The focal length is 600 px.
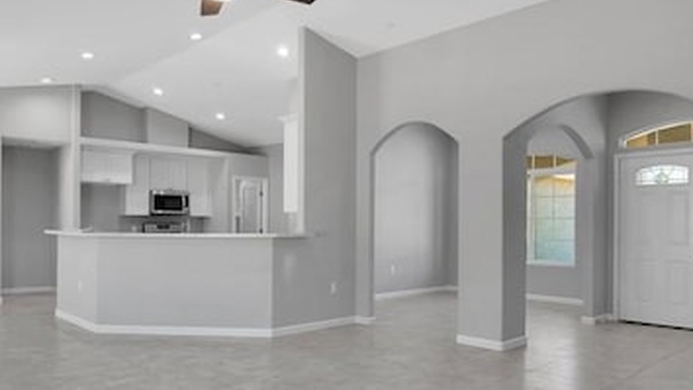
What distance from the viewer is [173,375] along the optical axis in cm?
443

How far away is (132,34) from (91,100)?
375 centimetres

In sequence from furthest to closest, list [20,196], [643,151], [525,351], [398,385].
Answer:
[20,196] → [643,151] → [525,351] → [398,385]

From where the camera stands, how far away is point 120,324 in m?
6.08

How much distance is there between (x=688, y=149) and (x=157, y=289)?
5.86 meters

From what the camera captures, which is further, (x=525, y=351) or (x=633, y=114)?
(x=633, y=114)

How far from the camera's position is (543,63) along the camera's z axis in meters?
5.33

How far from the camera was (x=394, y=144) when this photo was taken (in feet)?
31.2

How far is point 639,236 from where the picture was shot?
23.4 ft

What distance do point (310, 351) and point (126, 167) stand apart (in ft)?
19.1

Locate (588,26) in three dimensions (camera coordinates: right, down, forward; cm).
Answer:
(193, -134, 505)

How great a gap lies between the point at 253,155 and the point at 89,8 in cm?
631

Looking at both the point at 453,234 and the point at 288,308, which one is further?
the point at 453,234

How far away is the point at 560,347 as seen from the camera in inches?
223

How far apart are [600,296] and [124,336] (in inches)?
210

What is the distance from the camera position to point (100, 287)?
20.2ft

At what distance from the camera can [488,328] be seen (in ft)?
18.4

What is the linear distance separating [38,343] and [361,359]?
3.08m

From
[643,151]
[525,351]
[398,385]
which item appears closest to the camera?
[398,385]

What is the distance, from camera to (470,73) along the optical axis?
19.2 feet

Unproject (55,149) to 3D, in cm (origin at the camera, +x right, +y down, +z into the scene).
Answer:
(-480, -73, 975)

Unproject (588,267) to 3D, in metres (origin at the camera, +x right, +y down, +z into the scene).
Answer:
(2.80, 0.86, 7.16)
